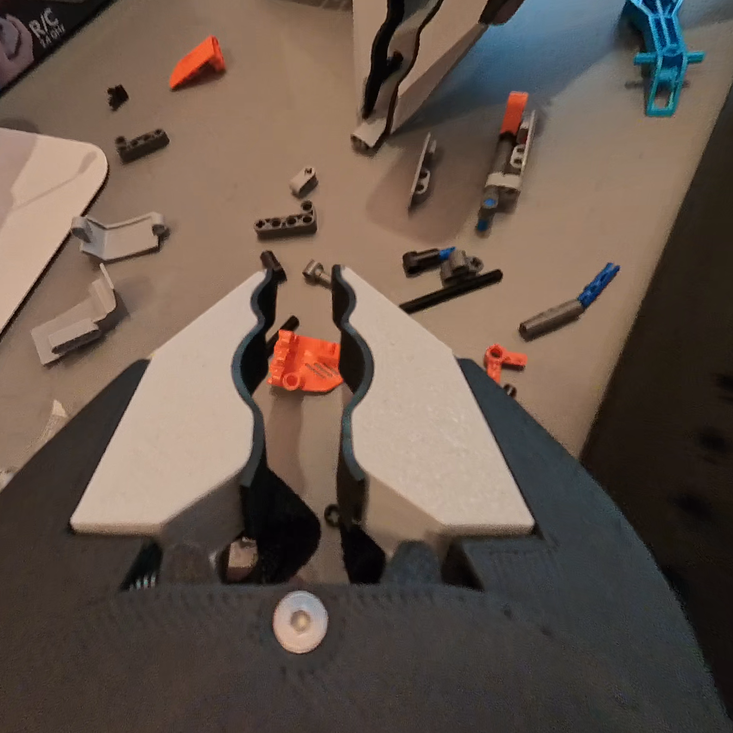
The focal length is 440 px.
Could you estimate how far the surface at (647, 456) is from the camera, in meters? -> I'd say 0.157 meters.
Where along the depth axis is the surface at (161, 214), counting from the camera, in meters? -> Somewhere near 0.225 meters.
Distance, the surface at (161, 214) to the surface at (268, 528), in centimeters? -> Approximately 17.4 centimeters.
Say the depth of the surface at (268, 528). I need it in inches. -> Its depth is about 6.7 inches.
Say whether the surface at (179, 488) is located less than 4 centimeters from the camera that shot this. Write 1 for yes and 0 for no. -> 0
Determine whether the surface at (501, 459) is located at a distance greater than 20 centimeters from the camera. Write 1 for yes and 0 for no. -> 0
